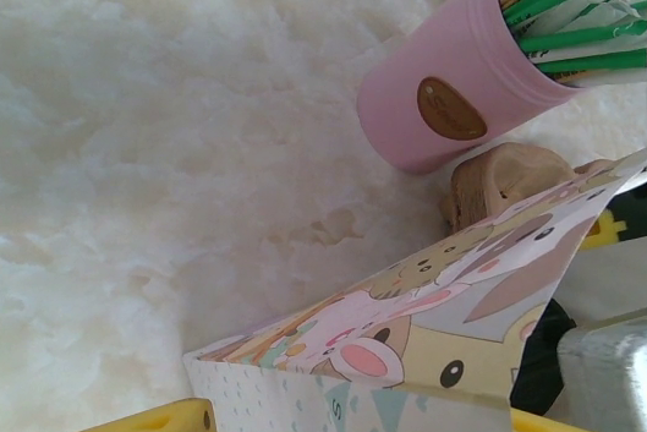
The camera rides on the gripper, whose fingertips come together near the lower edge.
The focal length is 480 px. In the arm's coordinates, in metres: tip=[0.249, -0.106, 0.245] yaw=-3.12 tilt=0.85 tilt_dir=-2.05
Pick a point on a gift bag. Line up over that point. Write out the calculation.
Gift bag: pixel (362, 416)
Going straight down, the gripper lands at: (157, 391)
Gap right in the image ≈ 0.008 m
Gap up in the image ≈ 0.001 m
Image right, in the arm's axes = (cos(yaw), sin(yaw)) = (cos(-3.12), sin(-3.12)) = (-1.000, -0.022)
Image up, in the arm's axes = (-sin(yaw), cos(yaw)) = (0.022, -1.000)
Move = gap right × image right + gap up × image up = 0.008 × (-1.000, -0.022) + 0.001 × (0.022, -1.000) = (-0.008, -0.001) m
Target = tip + move = (0.249, -0.106) + (-0.008, -0.001) = (0.241, -0.107) m
Distance to move = √((-0.008)² + (-0.001)²) = 0.008 m
Lined up already (within 0.02 m)? 0.008 < 0.02, so yes
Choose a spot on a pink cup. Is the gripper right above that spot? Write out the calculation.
Pink cup: pixel (460, 85)
Going straight down, the gripper lands at: (157, 391)
Gap right in the image ≈ 0.150 m
Gap up in the image ≈ 0.192 m
Image right, in the arm's axes = (cos(yaw), sin(yaw)) = (cos(-3.12), sin(-3.12)) = (-1.000, -0.022)
Image up, in the arm's axes = (-sin(yaw), cos(yaw)) = (0.022, -1.000)
Move = gap right × image right + gap up × image up = 0.150 × (-1.000, -0.022) + 0.192 × (0.022, -1.000) = (-0.146, -0.195) m
Target = tip + move = (0.249, -0.106) + (-0.146, -0.195) = (0.103, -0.301) m
Distance to move = √((-0.146)² + (-0.195)²) = 0.244 m
Lined up (within 0.02 m)? 0.244 ≥ 0.02, so no
